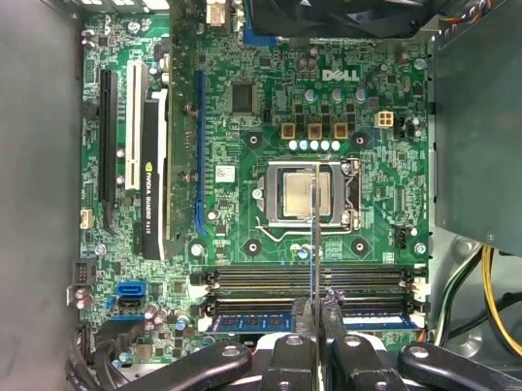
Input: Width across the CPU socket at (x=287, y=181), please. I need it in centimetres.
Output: 4.5 cm wide.
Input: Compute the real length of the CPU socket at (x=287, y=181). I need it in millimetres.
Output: 68 mm, roughly.
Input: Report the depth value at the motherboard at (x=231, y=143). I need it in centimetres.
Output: The depth is 27.0 cm.
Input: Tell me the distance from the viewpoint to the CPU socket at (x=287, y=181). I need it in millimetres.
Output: Its depth is about 265 mm.
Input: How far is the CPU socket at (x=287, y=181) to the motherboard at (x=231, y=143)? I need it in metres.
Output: Approximately 0.048 m.
